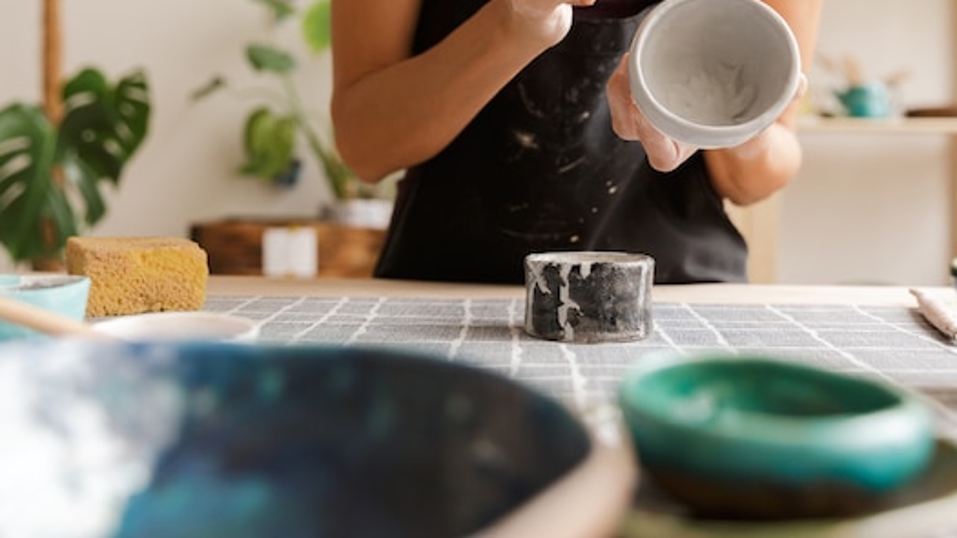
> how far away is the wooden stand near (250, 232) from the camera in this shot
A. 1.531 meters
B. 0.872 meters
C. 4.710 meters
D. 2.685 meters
D.
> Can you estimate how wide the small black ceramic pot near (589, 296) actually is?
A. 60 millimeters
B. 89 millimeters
B.
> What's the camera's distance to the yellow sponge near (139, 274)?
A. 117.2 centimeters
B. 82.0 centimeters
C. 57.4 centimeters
A.
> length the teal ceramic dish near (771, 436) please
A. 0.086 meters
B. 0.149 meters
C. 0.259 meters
B.
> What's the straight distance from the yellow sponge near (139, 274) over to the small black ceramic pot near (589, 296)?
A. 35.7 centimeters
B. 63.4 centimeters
A.
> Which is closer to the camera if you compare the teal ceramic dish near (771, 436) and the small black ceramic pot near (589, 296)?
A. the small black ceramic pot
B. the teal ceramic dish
B.
